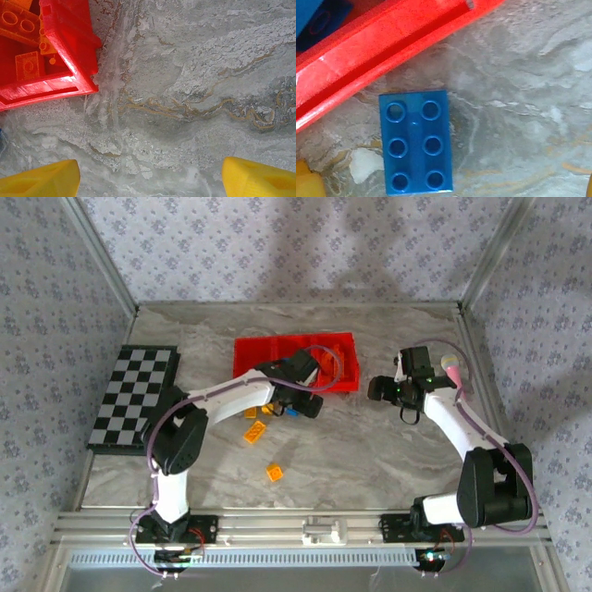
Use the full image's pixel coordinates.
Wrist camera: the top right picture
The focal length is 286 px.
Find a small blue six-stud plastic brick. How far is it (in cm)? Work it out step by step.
Location: (415, 142)
Edge pixels: (412, 92), (420, 193)
Size in pixels = √((420 − 412)² + (193 − 92)²) = 101 px
True size ≈ 4.7 cm
Depth = focal length × true size ÷ size in pixels = 286 × 4.7 ÷ 101 = 13.3 cm
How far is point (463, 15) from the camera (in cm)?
11.4
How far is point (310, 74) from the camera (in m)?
0.11
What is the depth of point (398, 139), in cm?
12.8
